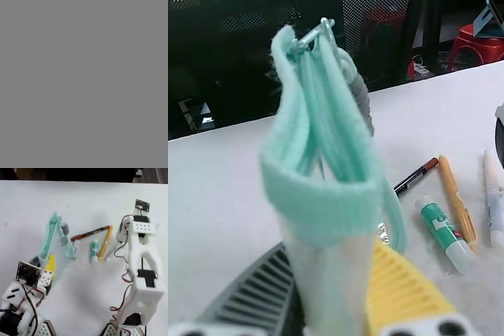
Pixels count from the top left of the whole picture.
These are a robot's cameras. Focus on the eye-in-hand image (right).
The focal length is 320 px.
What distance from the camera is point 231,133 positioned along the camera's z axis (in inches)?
17.67

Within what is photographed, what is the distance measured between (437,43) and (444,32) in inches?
5.56

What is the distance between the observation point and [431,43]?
2066 mm

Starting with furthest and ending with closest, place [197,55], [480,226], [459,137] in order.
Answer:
1. [197,55]
2. [459,137]
3. [480,226]

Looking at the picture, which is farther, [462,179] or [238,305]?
[462,179]

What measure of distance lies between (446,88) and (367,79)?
0.252 m

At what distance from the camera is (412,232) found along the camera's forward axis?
294 mm

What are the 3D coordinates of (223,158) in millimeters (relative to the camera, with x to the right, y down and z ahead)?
(-143, -12, 408)

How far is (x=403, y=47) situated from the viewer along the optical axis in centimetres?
67.7

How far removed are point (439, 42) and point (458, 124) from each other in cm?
195.9

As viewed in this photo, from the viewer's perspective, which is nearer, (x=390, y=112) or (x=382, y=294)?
(x=382, y=294)

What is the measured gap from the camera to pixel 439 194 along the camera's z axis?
32.6 cm

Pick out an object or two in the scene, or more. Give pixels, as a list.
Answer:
- mint pouch (321,155)

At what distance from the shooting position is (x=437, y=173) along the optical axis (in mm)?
350

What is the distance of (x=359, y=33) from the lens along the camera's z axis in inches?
24.43

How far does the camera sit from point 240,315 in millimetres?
119

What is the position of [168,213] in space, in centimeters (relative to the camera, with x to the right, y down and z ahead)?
(-17.8, 4.9, 34.4)

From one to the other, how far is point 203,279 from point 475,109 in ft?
1.276
